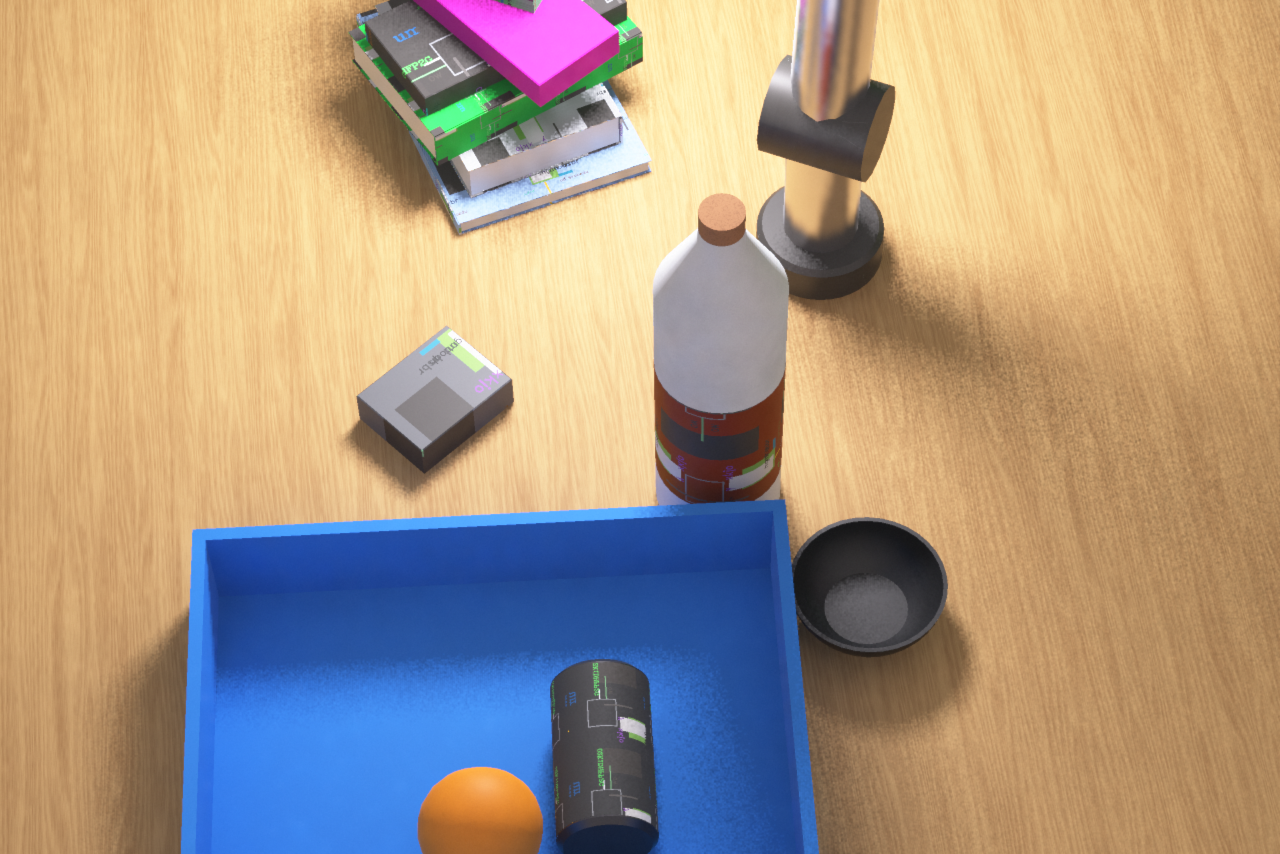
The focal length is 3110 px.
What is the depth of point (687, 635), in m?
2.12
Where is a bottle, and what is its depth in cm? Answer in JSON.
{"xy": [719, 363], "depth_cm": 199.6}
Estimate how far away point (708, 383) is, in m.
2.02
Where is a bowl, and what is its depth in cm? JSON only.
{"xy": [868, 586], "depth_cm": 214.1}
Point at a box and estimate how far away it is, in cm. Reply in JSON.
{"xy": [435, 399], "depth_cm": 220.5}
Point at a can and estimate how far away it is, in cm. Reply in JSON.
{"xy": [603, 759], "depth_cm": 199.2}
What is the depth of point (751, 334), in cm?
197.9
